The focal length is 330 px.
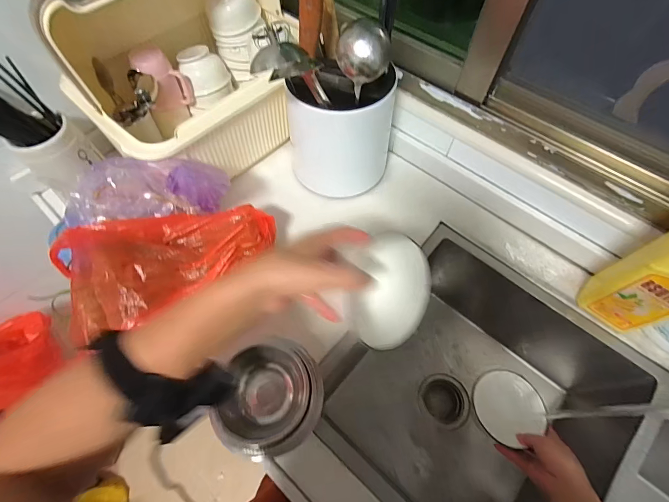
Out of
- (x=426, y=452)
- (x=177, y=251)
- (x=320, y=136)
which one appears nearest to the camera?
(x=177, y=251)

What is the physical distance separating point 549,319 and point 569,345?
0.06 metres

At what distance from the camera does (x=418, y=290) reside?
342 millimetres

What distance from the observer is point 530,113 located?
1.910ft

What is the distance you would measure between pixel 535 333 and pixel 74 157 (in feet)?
3.13

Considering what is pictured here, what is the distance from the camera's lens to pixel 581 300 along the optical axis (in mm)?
574

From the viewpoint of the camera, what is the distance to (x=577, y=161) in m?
0.52

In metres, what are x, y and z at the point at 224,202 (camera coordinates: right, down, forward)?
(-0.211, -0.093, 0.630)

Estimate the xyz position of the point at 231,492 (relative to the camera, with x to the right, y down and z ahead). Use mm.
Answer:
(-342, 798, 1084)

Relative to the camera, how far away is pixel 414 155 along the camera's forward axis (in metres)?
0.69

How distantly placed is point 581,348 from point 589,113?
433mm

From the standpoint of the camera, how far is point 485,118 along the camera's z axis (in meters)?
0.57

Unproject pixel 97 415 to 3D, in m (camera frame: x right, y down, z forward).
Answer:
(-0.195, 0.135, 0.269)

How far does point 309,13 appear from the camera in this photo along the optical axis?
44.3 cm

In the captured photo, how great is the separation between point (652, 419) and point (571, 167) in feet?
1.30

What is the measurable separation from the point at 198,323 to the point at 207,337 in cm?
1.3

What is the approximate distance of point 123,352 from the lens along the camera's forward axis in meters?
0.23

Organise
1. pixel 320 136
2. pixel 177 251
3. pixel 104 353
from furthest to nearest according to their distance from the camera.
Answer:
pixel 320 136 → pixel 177 251 → pixel 104 353

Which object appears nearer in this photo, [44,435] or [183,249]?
[44,435]

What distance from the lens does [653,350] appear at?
1.751 ft

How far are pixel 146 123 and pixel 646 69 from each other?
868mm

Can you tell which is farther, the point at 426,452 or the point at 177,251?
the point at 426,452

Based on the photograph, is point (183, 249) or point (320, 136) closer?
point (183, 249)
